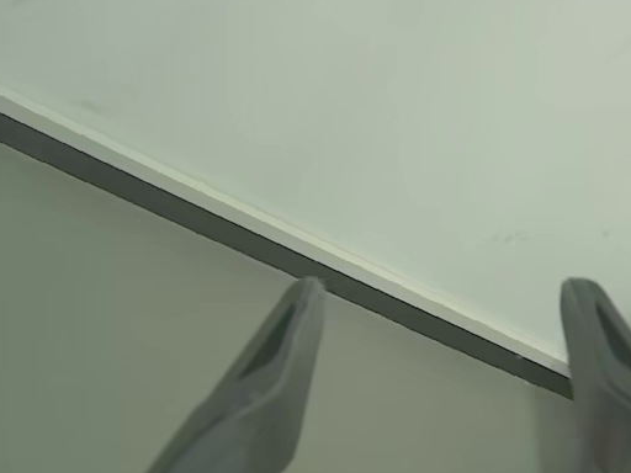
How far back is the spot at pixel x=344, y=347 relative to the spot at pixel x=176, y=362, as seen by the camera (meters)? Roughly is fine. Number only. 0.10
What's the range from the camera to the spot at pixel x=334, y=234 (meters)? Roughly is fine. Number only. 0.76
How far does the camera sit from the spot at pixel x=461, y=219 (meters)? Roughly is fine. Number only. 0.72
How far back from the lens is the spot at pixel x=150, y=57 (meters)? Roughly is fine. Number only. 0.67
